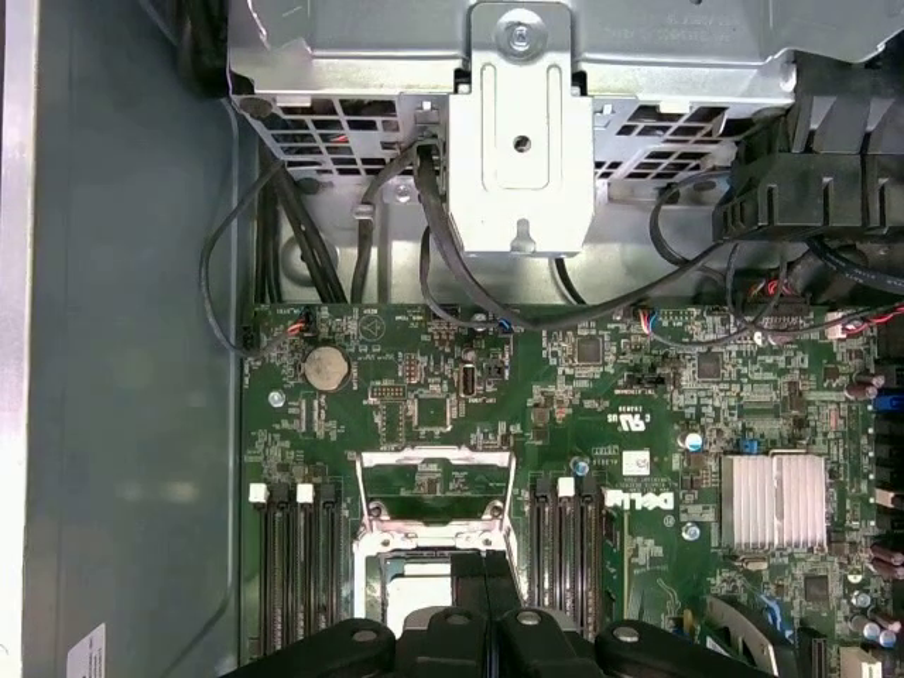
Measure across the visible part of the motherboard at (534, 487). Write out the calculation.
Actual size ≈ 30.1 cm
Endpoints: (242, 480), (876, 497)
Size in pixels = √((876 - 242)² + (497 - 480)²) = 634 px
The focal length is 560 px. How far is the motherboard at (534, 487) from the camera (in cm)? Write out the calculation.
Depth = focal length · actual size / size in pixels = 560 · 30.1 / 634 = 26.6 cm
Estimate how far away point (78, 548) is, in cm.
14.4
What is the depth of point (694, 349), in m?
0.267
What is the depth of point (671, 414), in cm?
26.5
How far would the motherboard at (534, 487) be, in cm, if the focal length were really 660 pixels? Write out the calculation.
Depth = focal length · actual size / size in pixels = 660 · 30.1 / 634 = 31.3 cm
